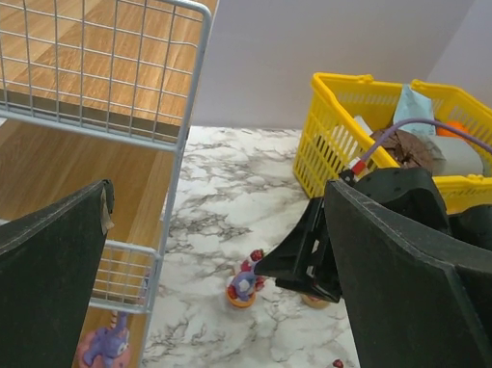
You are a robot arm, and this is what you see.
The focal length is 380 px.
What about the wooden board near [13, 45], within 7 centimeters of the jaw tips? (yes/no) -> no
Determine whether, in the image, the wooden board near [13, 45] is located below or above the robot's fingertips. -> above
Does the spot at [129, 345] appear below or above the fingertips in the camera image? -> below
